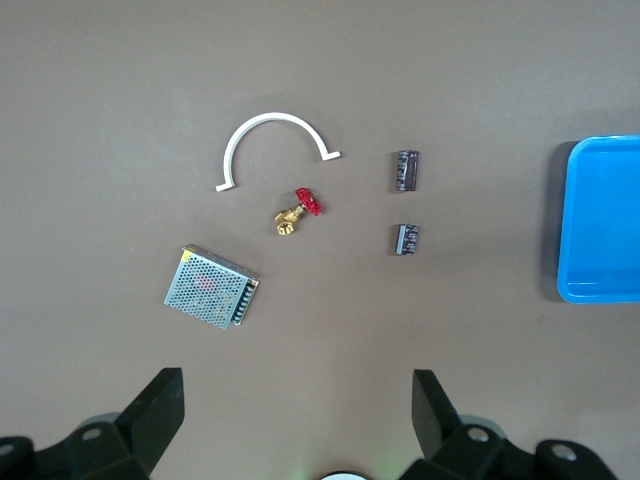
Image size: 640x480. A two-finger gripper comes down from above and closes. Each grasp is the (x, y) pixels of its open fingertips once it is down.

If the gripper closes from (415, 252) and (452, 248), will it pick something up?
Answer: No

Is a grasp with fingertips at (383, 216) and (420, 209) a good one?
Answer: No

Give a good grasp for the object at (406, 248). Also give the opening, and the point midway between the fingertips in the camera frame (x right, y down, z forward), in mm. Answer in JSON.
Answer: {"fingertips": [[389, 235], [419, 240]], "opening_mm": 50, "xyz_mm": [133, -10, 633]}

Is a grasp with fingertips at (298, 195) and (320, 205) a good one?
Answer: No

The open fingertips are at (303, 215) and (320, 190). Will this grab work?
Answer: Yes

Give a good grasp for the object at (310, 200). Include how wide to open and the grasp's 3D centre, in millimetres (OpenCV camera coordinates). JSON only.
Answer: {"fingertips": [[299, 207], [319, 193]], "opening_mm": 39, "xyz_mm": [-22, -69, 616]}

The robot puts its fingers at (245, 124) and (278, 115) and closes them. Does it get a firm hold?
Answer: No

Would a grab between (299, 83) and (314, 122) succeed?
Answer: No

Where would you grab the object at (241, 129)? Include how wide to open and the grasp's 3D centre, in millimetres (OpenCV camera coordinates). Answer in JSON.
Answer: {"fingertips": [[259, 109], [265, 129]], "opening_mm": 30, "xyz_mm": [-94, -194, 601]}

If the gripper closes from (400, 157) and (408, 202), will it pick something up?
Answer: No

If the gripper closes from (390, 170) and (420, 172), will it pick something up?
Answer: Yes

